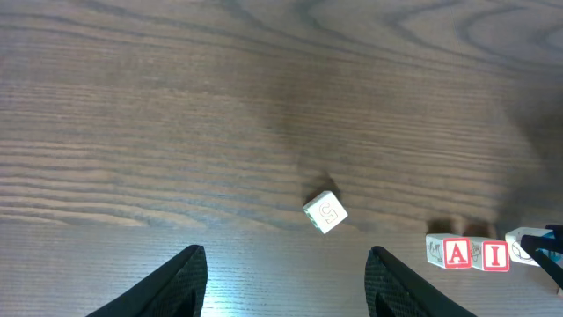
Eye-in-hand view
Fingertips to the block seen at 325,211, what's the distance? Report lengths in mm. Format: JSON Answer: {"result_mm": 189}
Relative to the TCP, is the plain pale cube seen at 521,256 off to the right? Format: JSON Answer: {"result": true}
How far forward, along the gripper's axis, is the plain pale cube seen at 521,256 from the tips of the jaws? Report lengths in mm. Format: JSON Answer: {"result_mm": 152}
